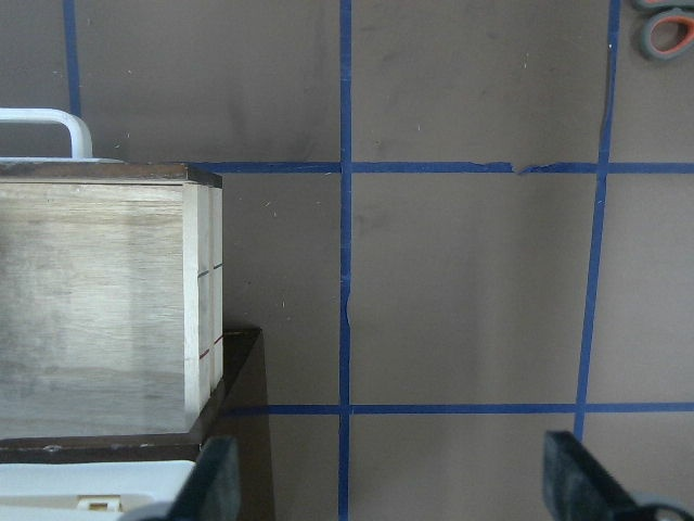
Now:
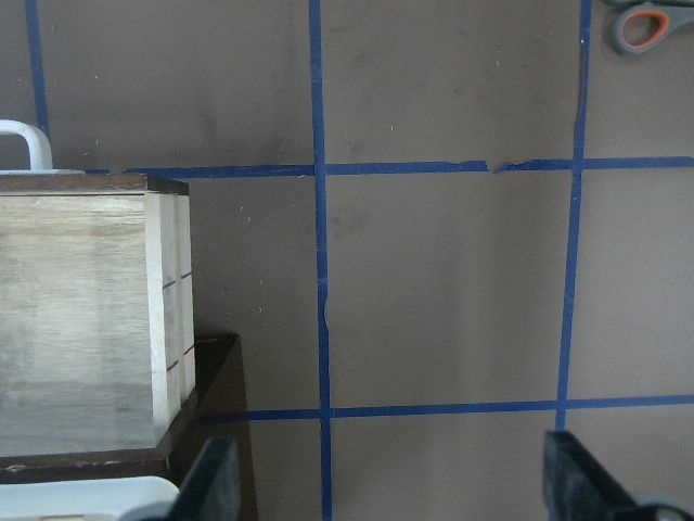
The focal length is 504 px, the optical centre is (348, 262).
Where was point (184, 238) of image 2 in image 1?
[217, 229]
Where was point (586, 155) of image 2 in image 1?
[611, 159]
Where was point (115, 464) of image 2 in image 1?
[150, 447]
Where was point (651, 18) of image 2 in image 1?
[679, 25]
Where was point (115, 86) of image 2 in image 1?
[148, 81]
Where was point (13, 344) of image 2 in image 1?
[46, 329]
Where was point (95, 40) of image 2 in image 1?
[131, 36]
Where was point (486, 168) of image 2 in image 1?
[511, 170]
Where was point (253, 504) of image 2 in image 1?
[270, 497]
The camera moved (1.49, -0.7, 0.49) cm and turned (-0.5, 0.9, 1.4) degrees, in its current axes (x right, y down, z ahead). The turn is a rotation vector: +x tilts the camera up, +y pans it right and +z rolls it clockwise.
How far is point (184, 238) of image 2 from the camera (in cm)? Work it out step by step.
Match in image 1: (217, 229)
Lens distortion: small
With the camera's turn undone = (217, 229) rotated by (0.5, -0.9, -1.4) degrees = (208, 228)
Shift in x = 208 − 184 = 24 px
Pixels from centre = 208 − 348 = -140 px
Depth = (focal length × move right − pixels from centre × move ahead) ÷ shift = (504 × 1.49 − (-140) × 0.49) ÷ 24 = (750.96 − (-68.6)) ÷ 24 = 819.56 ÷ 24 = 34.1 cm
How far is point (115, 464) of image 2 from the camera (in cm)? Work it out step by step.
Match in image 1: (150, 447)
Lens distortion: small
With the camera's turn undone = (150, 447) rotated by (0.5, -0.9, -1.4) degrees = (146, 448)
Shift in x = 146 − 115 = 31 px
Pixels from centre = 146 − 348 = -202 px
Depth = (focal length × move right − pixels from centre × move ahead) ÷ shift = (504 × 1.49 − (-202) × 0.49) ÷ 31 = (750.96 − (-98.98)) ÷ 31 = 849.94 ÷ 31 = 27.4 cm
